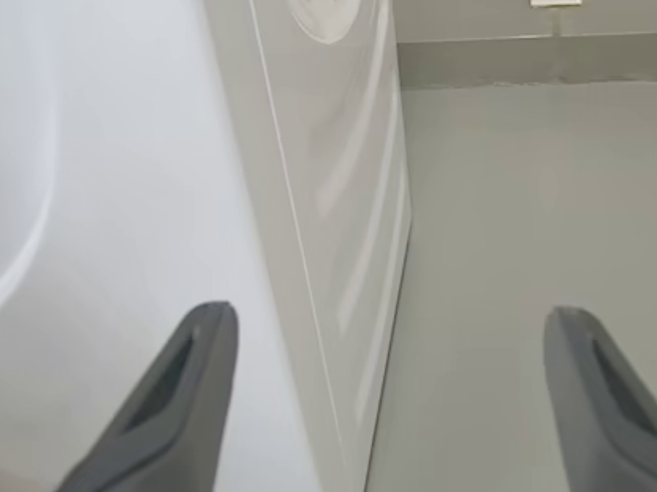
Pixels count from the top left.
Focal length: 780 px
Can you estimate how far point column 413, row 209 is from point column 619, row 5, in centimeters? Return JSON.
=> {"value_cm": 39.8}
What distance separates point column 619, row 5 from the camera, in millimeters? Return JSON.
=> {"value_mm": 920}
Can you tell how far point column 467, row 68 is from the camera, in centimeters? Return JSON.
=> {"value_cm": 93.5}
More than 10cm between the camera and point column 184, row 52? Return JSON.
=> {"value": true}
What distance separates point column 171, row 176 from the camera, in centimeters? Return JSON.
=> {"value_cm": 30.4}
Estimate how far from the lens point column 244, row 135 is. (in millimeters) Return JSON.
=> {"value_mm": 295}
